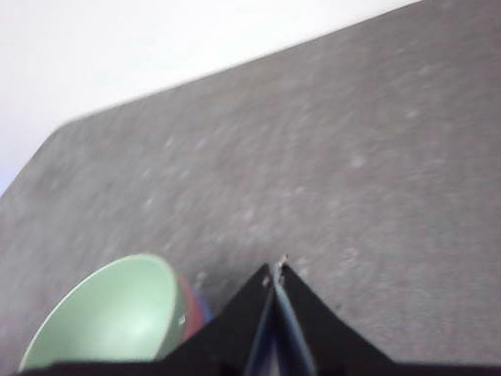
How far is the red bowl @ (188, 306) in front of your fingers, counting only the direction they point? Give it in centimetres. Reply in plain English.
To be level with the red bowl @ (188, 306), the gripper must still advance 16.9 centimetres.
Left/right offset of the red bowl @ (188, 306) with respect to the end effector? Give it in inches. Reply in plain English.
The lateral shift required before the jaws line up with the red bowl @ (188, 306) is 2.5 inches left.
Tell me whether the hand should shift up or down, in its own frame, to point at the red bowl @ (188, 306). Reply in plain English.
For pointing at the red bowl @ (188, 306), the required vertical shift in the gripper's frame is down.
